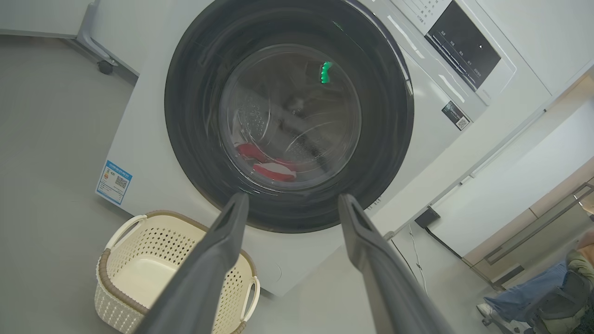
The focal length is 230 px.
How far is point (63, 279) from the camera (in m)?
0.409
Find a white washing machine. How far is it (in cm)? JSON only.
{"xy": [306, 98], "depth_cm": 48.2}
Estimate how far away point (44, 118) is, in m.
0.629
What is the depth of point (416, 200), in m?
1.198
